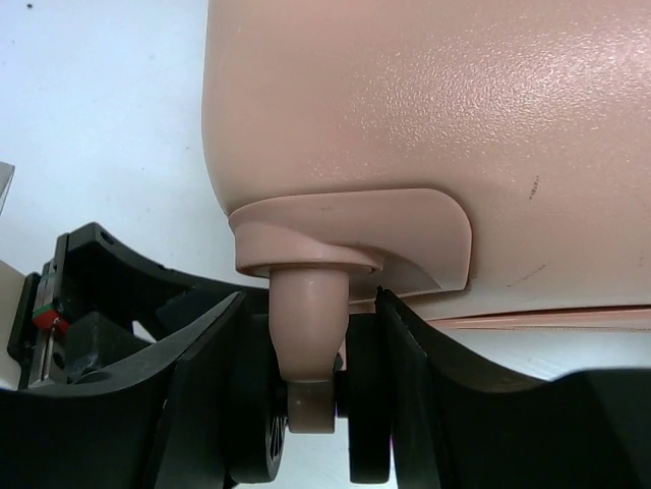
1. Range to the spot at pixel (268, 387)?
About 0.104 m from the camera.
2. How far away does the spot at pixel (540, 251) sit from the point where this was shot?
The depth is 0.132 m.
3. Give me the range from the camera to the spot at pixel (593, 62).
About 0.107 m.
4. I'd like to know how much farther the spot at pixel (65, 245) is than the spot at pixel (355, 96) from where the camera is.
Just about 0.055 m.
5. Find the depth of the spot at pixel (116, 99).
Estimated at 0.401 m.
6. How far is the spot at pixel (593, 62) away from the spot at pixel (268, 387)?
Approximately 0.123 m.
